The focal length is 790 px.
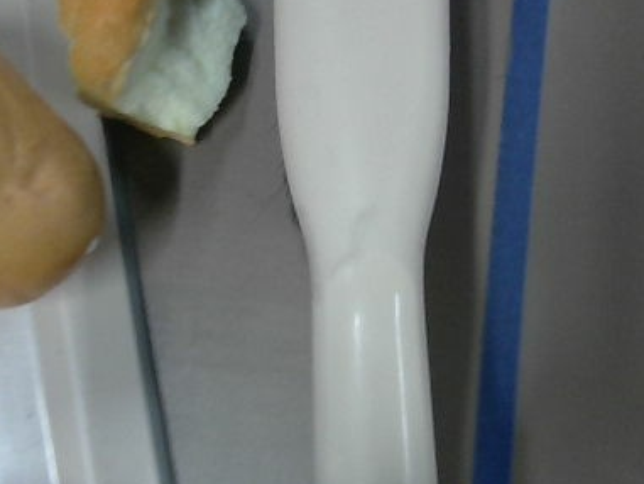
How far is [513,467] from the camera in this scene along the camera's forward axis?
0.208m

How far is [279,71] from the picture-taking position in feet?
0.508

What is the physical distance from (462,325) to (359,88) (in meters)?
0.090

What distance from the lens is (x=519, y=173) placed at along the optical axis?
217mm

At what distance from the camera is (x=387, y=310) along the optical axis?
0.142 m

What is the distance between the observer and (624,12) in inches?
8.61

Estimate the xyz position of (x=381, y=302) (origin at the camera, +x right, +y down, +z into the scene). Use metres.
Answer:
(0.011, 0.011, 0.142)

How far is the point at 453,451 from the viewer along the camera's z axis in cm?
21.1

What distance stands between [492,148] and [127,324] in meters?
0.113

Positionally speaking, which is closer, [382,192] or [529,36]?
[382,192]

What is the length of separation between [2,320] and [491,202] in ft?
0.467

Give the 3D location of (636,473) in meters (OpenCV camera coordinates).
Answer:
(0.082, 0.060, 0.205)

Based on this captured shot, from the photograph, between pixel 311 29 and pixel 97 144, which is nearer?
pixel 311 29

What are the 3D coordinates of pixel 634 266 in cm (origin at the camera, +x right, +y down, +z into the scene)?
(8.4, 0.7, 21.1)

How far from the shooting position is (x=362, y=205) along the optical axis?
0.145 meters

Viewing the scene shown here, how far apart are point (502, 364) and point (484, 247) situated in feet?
0.105

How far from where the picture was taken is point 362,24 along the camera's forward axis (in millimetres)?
149

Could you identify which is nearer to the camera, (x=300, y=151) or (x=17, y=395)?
(x=300, y=151)

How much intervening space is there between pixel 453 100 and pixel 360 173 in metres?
0.086

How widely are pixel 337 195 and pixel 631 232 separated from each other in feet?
0.341

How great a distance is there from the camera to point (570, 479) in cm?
20.6
